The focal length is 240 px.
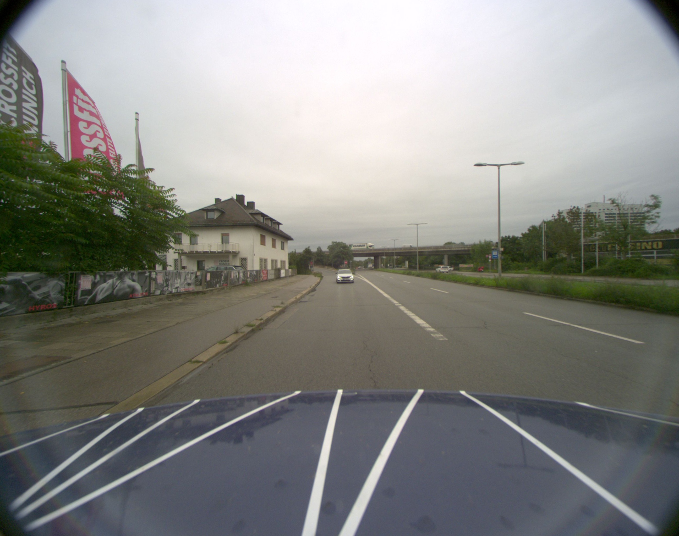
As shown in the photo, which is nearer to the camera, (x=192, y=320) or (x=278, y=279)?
(x=192, y=320)

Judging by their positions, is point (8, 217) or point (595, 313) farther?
point (595, 313)

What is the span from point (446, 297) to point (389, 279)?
14937 millimetres

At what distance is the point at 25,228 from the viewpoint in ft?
17.6

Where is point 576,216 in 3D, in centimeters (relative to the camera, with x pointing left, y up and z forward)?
(-2963, 684, 2996)

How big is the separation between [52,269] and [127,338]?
2.85 metres

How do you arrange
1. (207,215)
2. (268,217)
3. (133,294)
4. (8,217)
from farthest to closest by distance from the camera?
(268,217) > (207,215) > (133,294) > (8,217)

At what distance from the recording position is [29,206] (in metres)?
4.58

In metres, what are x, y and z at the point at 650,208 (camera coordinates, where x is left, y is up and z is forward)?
(-30.02, 6.04, 23.10)

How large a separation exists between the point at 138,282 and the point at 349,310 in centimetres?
761

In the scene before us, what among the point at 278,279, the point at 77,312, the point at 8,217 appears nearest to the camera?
the point at 8,217

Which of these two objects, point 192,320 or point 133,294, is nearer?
point 192,320

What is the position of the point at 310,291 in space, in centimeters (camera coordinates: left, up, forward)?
(222, -152, 1757)

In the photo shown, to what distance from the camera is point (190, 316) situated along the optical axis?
7831mm

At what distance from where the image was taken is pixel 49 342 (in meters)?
4.96

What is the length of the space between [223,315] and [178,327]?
168 cm

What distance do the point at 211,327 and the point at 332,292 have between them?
10590mm

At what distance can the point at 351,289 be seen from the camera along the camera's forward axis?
16.8 meters

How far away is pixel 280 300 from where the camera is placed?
38.4 feet

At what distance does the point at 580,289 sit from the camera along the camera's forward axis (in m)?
9.06

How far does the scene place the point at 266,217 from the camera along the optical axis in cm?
3308

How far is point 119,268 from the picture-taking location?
761 cm

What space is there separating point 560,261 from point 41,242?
4557cm
